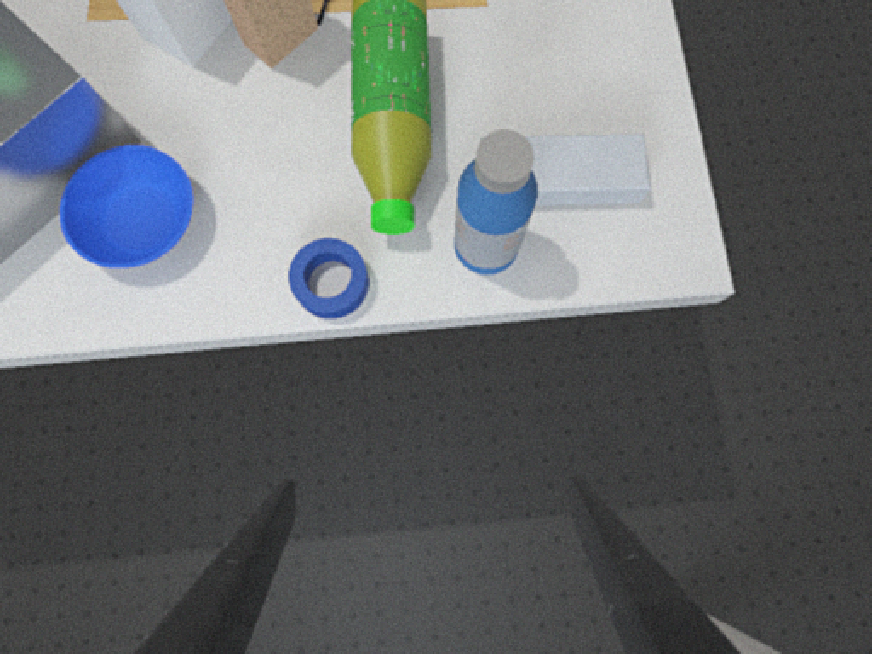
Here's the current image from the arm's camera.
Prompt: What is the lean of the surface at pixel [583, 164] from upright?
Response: 90°

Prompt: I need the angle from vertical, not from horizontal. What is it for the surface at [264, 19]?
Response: 0°

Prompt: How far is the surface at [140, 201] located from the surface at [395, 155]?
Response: 193mm

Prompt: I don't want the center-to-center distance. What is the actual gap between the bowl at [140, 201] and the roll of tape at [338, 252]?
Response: 74mm

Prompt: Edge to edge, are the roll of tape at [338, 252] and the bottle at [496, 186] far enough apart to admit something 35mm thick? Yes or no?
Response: yes

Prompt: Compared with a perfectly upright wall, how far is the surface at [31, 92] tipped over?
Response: 90°

